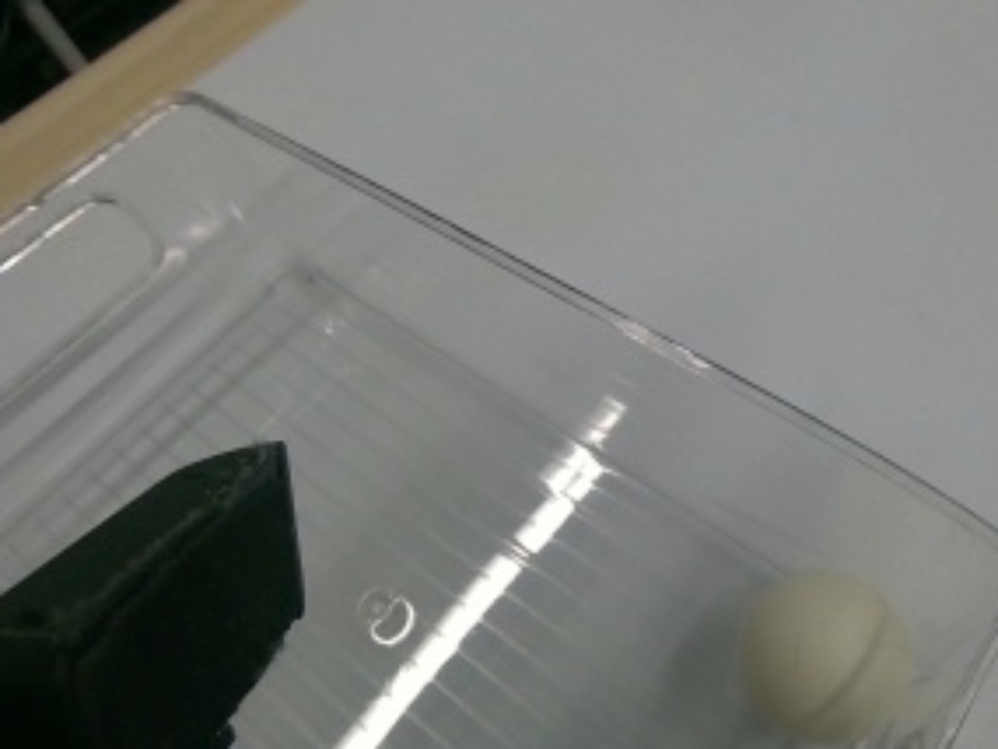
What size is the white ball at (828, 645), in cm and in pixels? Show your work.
Actual span ≈ 3.6 cm
Opposite edges: (828, 575), (828, 740)
Span in the image = 740 - 575 = 165 px
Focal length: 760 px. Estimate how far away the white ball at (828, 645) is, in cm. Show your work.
Depth = focal length · actual span / span in the image = 760 · 3.6 / 165 = 16.6 cm
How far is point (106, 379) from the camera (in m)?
0.28
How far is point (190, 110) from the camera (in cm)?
22.3
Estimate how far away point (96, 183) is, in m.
0.22
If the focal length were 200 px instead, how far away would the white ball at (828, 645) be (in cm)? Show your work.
Depth = focal length · actual span / span in the image = 200 · 3.6 / 165 = 4.4 cm
